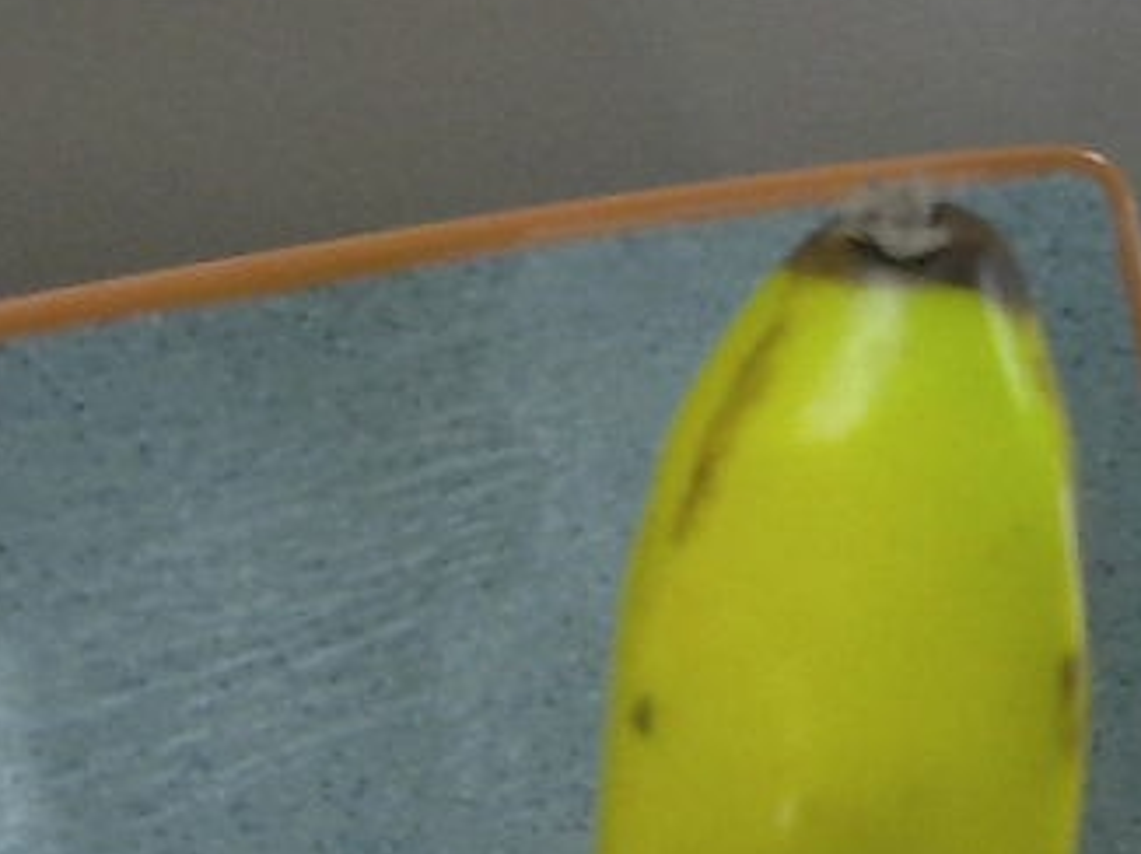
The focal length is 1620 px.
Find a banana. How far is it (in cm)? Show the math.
Pixel: (841, 782)
Endpoints: (622, 616), (1085, 662)
Size in pixels = sqrt((1085 - 622)^2 + (662 - 616)^2) = 465 px
Actual size ≈ 3.6 cm
Distance = focal length * actual size / size in pixels = 1620 * 3.6 / 465 = 12.5 cm
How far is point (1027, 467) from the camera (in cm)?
12.5
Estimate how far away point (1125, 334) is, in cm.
20.5
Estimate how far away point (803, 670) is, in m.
0.118
